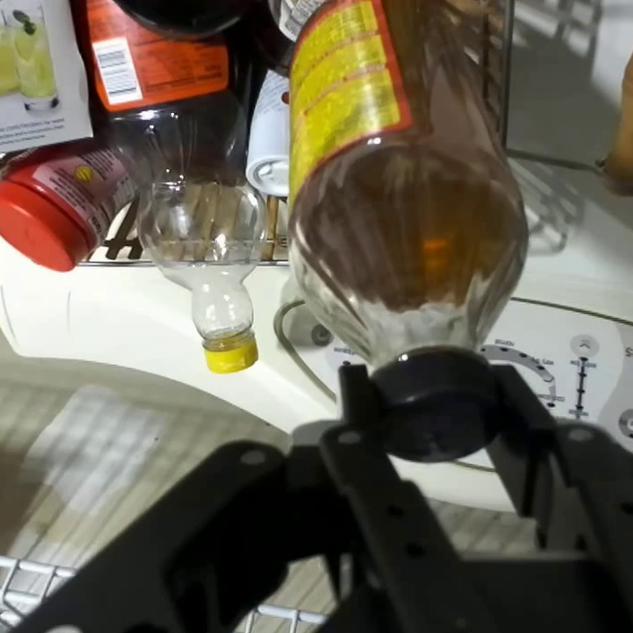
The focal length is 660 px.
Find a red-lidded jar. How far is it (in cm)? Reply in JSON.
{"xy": [58, 195], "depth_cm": 37.2}
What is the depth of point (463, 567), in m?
0.085
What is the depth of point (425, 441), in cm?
15.6
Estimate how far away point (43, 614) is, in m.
0.084
